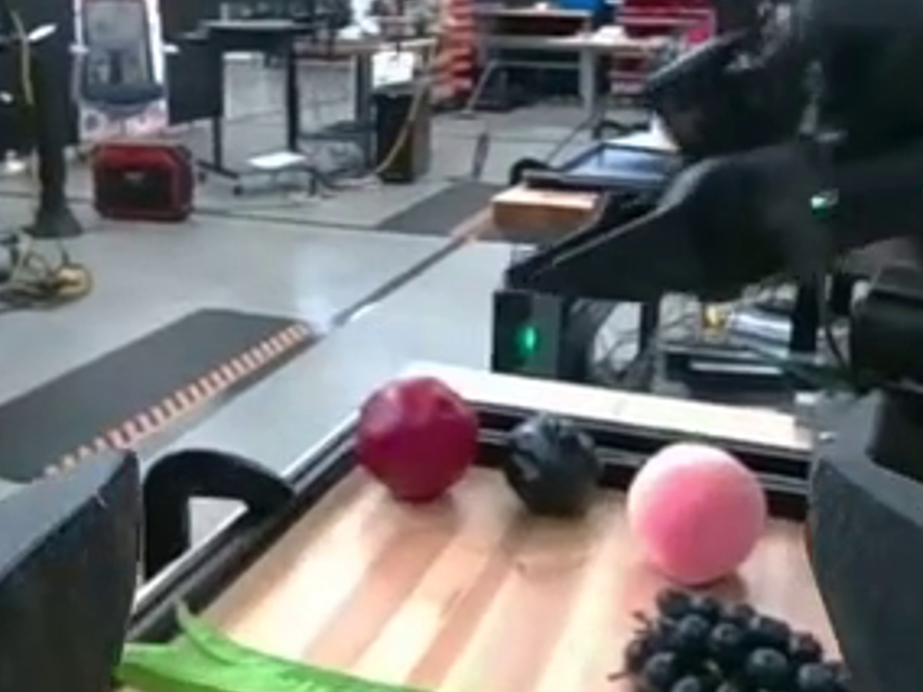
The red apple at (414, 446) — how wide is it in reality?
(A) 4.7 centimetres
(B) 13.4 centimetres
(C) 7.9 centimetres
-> C
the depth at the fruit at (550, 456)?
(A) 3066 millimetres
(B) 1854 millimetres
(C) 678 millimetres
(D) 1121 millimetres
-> C
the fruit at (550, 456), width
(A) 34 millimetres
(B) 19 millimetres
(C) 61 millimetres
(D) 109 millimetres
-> C
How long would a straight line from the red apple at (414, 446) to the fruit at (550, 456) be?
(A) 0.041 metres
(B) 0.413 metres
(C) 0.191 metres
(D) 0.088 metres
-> D
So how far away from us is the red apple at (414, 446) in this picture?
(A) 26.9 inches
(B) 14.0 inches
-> A
